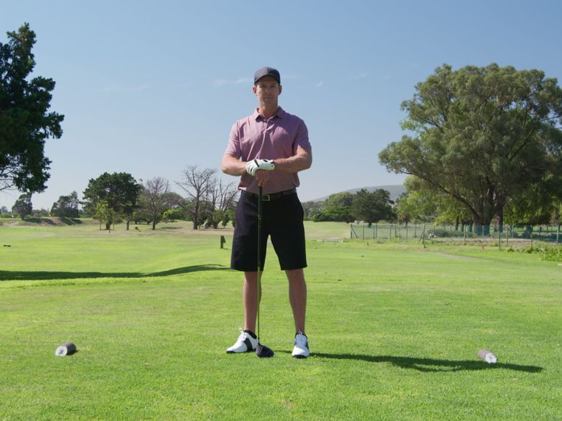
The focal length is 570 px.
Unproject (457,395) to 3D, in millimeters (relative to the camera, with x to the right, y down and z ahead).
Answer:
(1096, 1151, 3544)

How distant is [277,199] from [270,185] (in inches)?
5.8

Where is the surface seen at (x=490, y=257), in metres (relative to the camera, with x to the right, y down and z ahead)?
(13.28, 2.98, 36.13)

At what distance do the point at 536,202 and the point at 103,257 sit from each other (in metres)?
42.2

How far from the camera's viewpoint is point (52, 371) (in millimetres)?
4023

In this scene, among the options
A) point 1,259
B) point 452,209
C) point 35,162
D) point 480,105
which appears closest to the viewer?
point 35,162

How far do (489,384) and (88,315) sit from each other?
491 centimetres

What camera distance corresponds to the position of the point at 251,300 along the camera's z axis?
17.0ft

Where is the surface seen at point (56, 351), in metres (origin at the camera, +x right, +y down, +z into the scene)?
(-1.78, 1.12, 4.51)

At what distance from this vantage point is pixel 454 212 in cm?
7156

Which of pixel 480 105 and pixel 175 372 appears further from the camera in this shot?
pixel 480 105

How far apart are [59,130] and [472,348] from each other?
23385 millimetres

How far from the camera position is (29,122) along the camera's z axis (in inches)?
916

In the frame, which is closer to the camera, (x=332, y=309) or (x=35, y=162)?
(x=332, y=309)

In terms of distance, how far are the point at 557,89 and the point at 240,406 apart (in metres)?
61.7

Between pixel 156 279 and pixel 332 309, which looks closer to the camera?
pixel 332 309

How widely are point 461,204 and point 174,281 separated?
55.1 meters

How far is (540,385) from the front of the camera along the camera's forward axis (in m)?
3.82

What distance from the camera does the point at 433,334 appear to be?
18.5ft

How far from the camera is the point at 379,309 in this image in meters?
7.56

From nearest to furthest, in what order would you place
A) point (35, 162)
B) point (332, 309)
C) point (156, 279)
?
point (332, 309), point (156, 279), point (35, 162)

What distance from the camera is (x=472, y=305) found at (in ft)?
26.7

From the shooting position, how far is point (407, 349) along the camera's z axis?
4.89 meters
